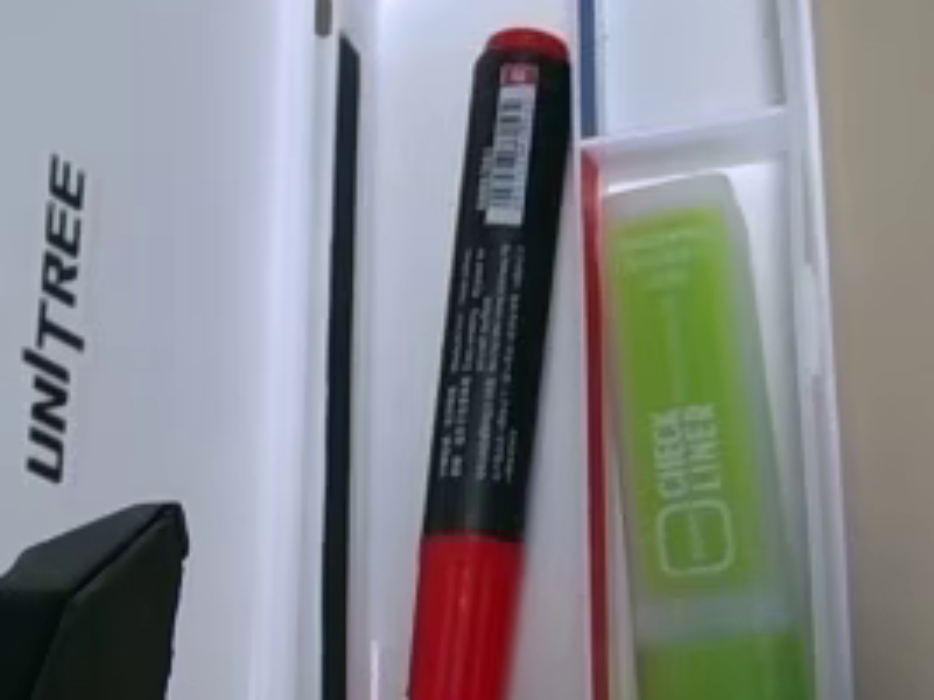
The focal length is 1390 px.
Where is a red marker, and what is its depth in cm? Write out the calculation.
Pixel: (494, 383)
Endpoints: (437, 379), (542, 391)
Apparent size = √((542 - 437)² + (391 - 379)²) = 106 px
Real size ≈ 1.8 cm
Depth = focal length × real size / apparent size = 1390 × 1.8 / 106 = 23.6 cm
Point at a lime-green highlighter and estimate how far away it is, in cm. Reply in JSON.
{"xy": [711, 505], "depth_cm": 22.5}
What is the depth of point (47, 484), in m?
0.217
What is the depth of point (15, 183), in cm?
21.9
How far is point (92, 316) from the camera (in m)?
0.228
